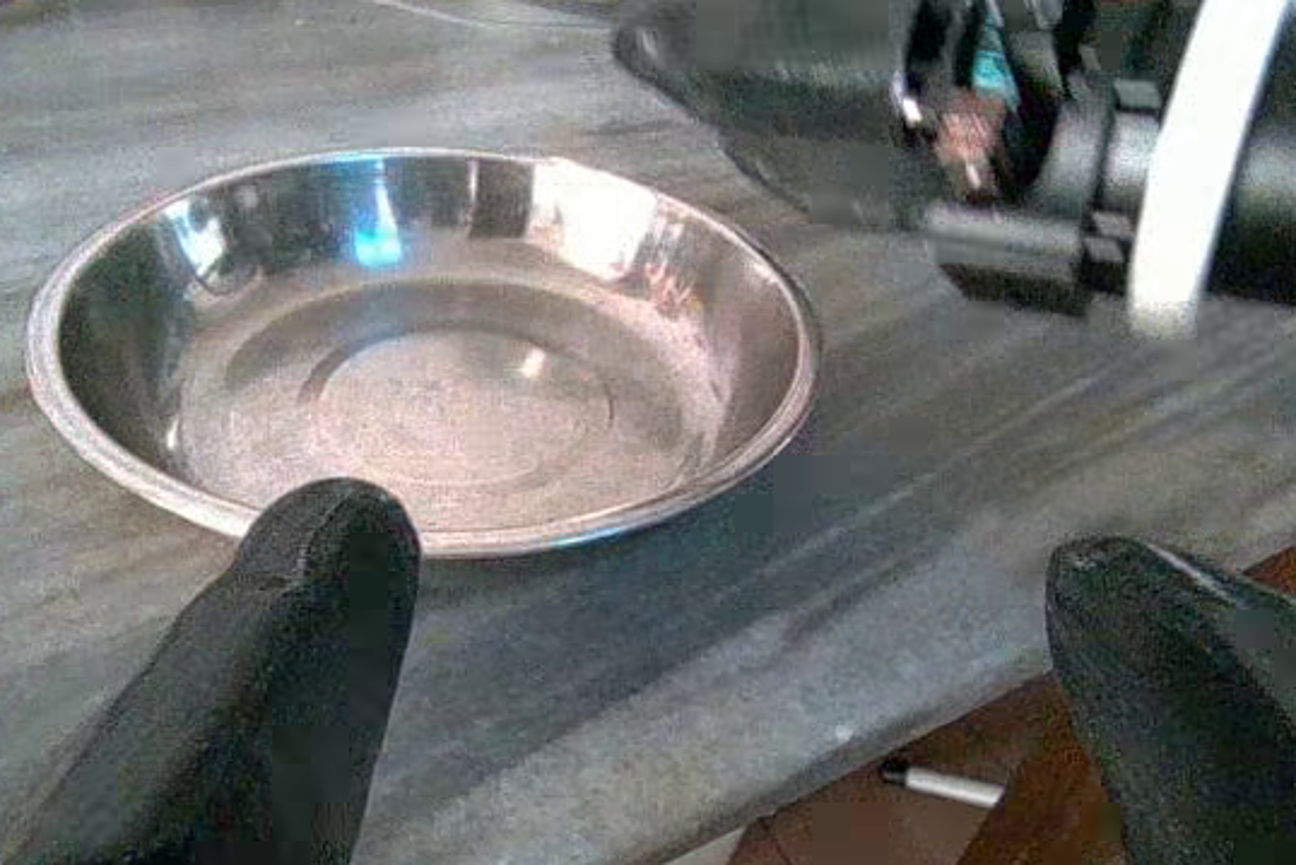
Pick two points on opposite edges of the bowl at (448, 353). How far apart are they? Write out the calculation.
Physical span ≈ 14.7 cm
Edge pixels: (30, 320), (813, 383)
Span in pixels = √((813 - 30)² + (383 - 320)²) = 786 px
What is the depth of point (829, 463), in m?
0.22
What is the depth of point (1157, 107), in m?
0.14
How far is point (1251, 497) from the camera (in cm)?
22.7
